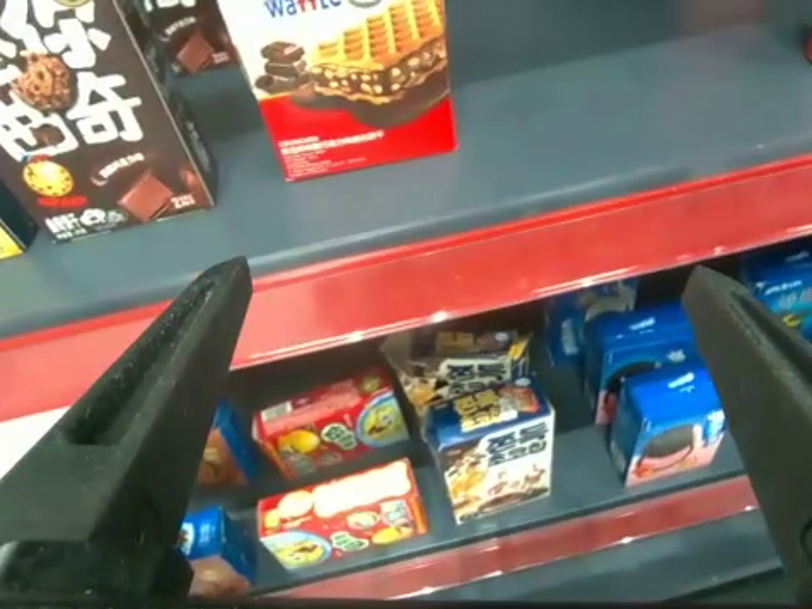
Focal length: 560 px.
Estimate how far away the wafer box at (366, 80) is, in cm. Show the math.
Actual size ≈ 9.5 cm
Edge pixels: (253, 90), (448, 74)
Apparent size = √((448 − 253)² + (90 − 74)²) = 196 px
Depth = focal length × actual size / apparent size = 560 × 9.5 / 196 = 27.1 cm
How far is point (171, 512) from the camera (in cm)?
8.6
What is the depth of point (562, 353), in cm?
68.1
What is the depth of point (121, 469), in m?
0.07
